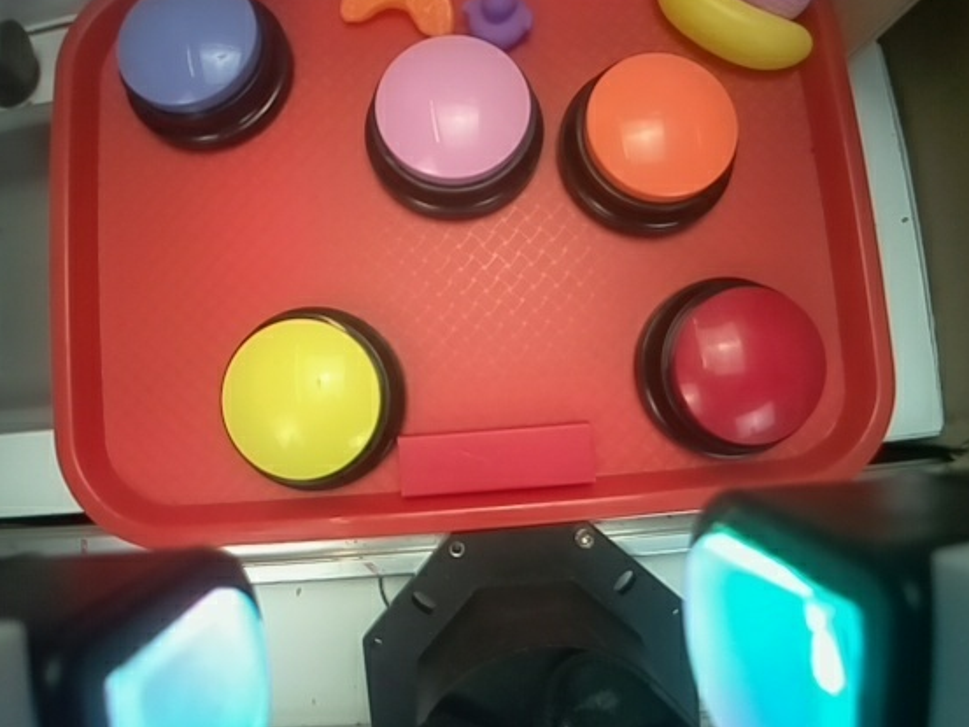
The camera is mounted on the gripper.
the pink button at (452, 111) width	2.9 in
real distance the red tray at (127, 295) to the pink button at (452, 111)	7.2 in
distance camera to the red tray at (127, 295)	11.1 in
